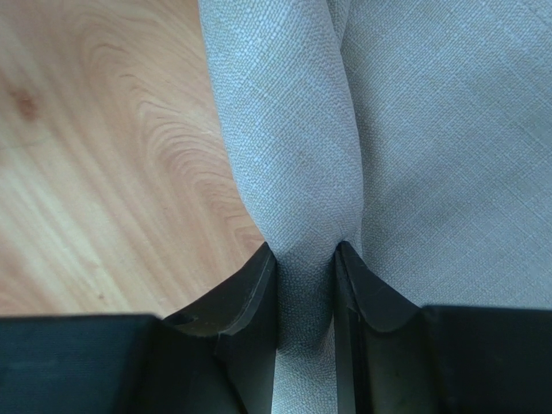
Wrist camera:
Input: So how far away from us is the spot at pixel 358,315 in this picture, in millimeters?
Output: 73mm
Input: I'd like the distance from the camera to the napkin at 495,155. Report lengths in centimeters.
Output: 12.5cm
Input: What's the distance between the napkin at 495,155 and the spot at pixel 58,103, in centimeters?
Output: 18.7cm
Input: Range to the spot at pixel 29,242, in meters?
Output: 0.206m
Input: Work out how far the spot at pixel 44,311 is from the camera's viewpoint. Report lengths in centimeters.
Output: 21.7cm
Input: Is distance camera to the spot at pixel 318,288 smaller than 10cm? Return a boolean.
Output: false
